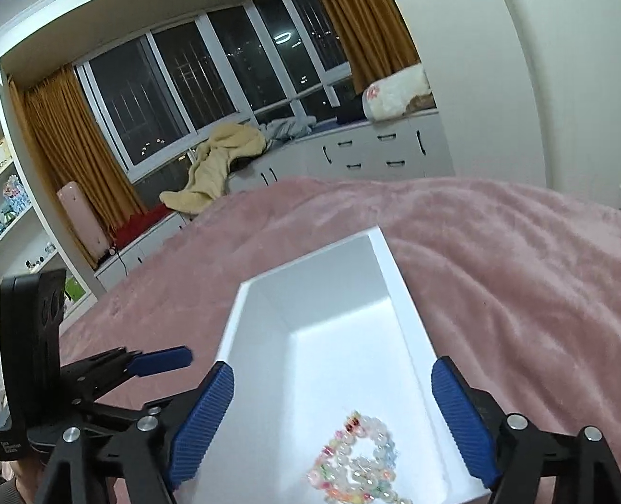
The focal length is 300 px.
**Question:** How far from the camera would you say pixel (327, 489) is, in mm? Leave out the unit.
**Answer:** 186

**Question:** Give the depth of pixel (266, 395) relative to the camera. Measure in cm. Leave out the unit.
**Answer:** 27.4

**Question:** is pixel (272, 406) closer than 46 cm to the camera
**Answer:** Yes.

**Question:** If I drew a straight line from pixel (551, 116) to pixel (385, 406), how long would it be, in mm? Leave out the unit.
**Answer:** 1035

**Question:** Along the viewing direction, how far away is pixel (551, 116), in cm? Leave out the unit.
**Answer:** 65.5

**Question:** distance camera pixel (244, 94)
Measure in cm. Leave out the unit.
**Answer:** 253.0

